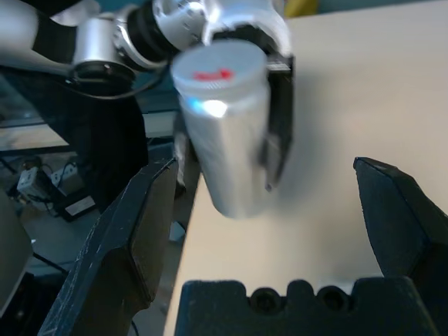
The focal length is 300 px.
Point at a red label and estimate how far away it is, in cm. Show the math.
Location: (225, 74)
Endpoints: (193, 76), (233, 73)
Size in pixels = √((233 − 193)² + (76 − 73)²) = 40 px
Physical size ≈ 2.2 cm
Depth = focal length × physical size / size in pixels = 300 × 2.2 / 40 = 16.5 cm
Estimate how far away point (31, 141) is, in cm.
143.8
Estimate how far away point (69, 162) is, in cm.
125.9
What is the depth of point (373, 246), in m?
0.103
